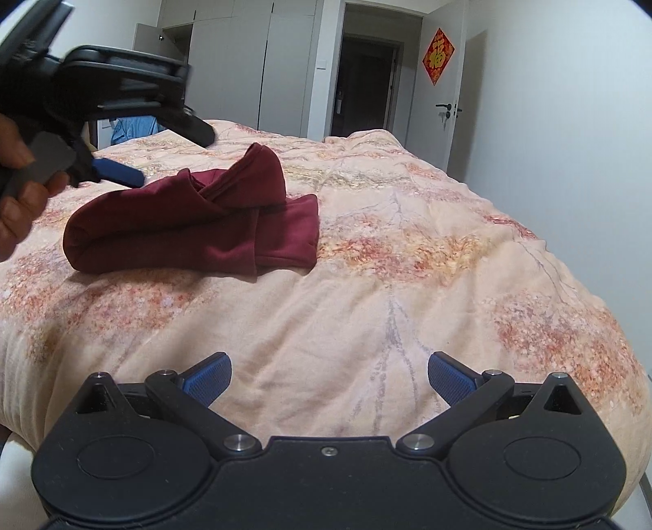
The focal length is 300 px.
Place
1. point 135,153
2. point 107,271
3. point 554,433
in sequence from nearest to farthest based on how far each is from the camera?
point 554,433
point 107,271
point 135,153

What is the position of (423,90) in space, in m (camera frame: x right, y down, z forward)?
(0.859, -1.732, 2.309)

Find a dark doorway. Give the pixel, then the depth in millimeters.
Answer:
[363, 82], 3705 millimeters

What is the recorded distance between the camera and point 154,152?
0.92 m

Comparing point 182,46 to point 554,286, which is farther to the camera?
point 182,46

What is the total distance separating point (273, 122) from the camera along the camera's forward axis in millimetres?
2658

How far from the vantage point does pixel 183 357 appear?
0.17 m

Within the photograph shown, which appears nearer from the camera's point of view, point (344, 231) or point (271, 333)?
point (271, 333)

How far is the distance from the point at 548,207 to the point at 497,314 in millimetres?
1652

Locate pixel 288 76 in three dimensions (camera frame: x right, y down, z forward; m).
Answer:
(-0.398, -1.956, 2.435)

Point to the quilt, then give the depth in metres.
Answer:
(408, 265), 0.307 metres

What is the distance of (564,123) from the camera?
1.15 meters

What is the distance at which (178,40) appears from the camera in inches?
94.62

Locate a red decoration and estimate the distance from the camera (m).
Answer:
(438,55), 1.953 m

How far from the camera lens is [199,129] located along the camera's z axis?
0.573ft

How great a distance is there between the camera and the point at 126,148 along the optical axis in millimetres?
1054

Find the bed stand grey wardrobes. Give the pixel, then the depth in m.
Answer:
[261,69], 2.386 m

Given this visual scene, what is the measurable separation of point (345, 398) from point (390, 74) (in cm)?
467.3

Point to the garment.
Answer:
(192, 228)

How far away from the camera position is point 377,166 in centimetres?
72.9

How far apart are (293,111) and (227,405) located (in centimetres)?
300.8

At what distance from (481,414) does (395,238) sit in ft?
1.01
